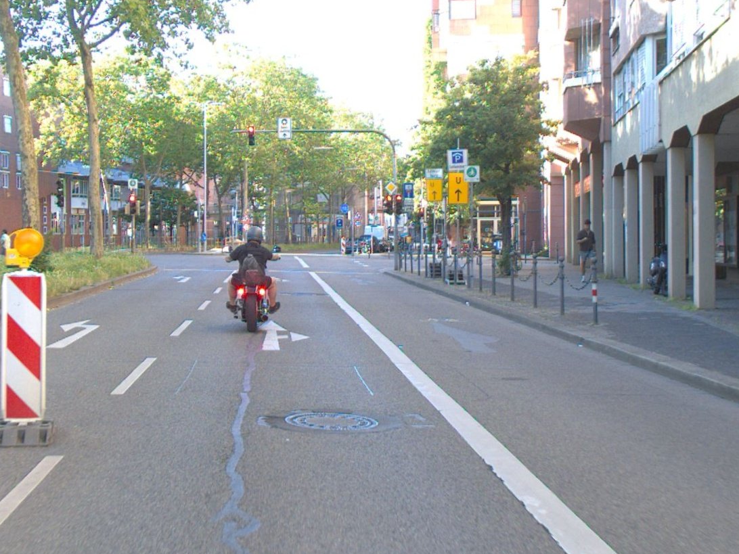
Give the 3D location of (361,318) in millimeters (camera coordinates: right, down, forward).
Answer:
(-151, 767, 21308)

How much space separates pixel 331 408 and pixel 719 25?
12.5 m

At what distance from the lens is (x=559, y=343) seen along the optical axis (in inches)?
668

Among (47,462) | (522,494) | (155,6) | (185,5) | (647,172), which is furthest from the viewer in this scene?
(155,6)

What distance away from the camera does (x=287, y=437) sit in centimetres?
857

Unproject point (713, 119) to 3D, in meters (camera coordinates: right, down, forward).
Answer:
(6.24, -2.73, 19.91)

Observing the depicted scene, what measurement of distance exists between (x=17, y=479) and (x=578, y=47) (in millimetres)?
34271

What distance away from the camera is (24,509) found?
6.25 meters

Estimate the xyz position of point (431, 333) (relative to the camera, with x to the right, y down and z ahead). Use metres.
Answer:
(1.01, 0.88, 17.88)

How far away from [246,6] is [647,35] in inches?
694

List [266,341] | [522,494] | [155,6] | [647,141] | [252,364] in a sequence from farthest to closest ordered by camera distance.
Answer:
[155,6]
[647,141]
[266,341]
[252,364]
[522,494]

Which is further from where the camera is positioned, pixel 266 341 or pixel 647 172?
pixel 647 172

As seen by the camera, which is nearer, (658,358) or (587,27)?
(658,358)

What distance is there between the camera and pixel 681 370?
1250 centimetres

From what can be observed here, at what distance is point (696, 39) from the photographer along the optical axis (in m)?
21.2

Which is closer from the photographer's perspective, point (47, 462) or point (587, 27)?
point (47, 462)

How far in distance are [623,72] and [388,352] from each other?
20.0 meters

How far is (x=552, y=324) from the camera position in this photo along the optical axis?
61.7ft

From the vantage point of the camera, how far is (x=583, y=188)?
45.3 metres

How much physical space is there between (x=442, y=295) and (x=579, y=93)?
414 inches

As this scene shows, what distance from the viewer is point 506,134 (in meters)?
35.6

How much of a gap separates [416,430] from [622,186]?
2738 cm

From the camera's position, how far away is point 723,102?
724 inches
